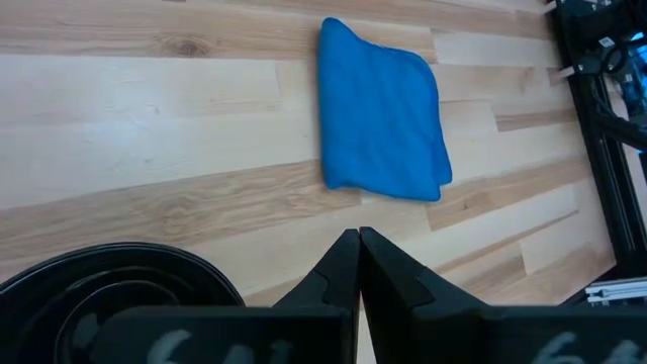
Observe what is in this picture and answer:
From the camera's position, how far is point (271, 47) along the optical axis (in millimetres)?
276

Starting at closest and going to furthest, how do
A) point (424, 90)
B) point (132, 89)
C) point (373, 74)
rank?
point (132, 89)
point (373, 74)
point (424, 90)

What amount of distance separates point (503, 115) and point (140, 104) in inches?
16.21

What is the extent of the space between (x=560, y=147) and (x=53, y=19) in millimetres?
589

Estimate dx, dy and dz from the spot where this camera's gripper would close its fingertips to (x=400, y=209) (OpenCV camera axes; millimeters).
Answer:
(62, 5, 208)

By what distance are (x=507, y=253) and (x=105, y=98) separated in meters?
0.424

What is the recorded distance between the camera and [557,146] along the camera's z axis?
0.477 metres

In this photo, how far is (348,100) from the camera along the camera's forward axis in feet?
0.944

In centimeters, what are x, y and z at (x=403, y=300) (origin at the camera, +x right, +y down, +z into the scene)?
(1.5, 2.2, 6.2)

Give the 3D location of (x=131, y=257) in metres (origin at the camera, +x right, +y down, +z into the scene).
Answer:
(-0.082, 0.030, 0.136)

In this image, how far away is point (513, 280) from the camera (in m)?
0.384

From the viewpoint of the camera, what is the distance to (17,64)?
7.62 inches

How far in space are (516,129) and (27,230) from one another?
49.9 cm

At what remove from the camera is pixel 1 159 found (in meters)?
0.184

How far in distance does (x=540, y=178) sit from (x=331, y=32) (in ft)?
1.147

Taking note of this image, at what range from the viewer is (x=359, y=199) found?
29.7 cm

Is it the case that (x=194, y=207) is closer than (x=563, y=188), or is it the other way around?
(x=194, y=207)

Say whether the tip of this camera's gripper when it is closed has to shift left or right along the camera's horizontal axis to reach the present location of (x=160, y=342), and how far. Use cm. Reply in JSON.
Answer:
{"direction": "left", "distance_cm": 2.9}

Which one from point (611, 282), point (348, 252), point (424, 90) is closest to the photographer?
point (348, 252)

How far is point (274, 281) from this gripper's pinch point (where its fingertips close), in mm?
158

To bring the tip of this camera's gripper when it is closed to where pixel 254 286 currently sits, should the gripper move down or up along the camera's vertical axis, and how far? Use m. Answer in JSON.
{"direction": "down", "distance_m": 0.056}

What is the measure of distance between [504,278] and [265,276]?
0.288 m

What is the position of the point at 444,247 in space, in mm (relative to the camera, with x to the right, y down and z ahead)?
(122, 64, 339)

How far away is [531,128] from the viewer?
450 mm

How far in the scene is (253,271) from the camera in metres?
0.243

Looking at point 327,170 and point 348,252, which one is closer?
point 348,252

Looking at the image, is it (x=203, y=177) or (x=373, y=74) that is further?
(x=373, y=74)
